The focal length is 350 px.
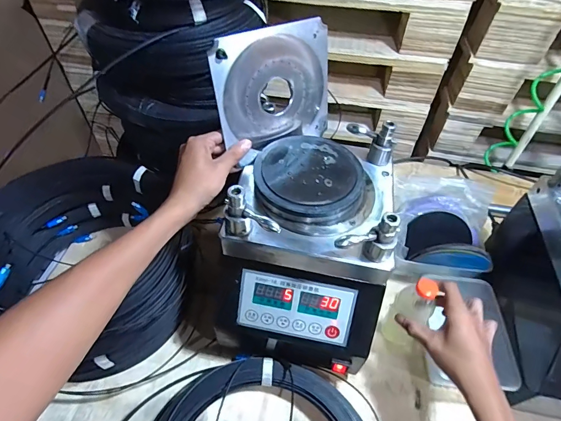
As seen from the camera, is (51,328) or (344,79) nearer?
(51,328)

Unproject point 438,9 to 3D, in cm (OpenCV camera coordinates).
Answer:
(33.3, -42.2, 73.2)

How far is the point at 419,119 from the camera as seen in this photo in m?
0.931

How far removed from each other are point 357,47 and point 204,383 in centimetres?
77.8

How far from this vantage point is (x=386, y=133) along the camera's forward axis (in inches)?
19.60

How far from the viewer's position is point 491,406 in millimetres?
372

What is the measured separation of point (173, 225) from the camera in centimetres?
40.8

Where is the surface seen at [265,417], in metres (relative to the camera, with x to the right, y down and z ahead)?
(-0.021, 0.305, 0.512)

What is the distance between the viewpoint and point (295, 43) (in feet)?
1.493

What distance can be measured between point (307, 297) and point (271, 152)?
20.5 centimetres

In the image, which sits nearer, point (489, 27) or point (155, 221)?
point (155, 221)

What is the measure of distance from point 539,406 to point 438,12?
0.753 m

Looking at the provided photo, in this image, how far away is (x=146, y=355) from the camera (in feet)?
1.819

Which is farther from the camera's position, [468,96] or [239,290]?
[468,96]

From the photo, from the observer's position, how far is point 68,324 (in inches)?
11.78

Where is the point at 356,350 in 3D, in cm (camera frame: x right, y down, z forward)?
(10.3, 18.9, 47.2)

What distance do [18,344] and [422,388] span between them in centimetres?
53.9

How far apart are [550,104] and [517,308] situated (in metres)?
0.461

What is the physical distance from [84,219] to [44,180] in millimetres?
115

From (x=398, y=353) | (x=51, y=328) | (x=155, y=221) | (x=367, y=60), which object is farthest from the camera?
(x=367, y=60)

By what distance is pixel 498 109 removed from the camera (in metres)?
0.850

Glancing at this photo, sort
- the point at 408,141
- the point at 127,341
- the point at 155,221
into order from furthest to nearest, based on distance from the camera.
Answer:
the point at 408,141 > the point at 127,341 > the point at 155,221

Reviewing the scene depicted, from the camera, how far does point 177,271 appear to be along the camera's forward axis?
509 mm
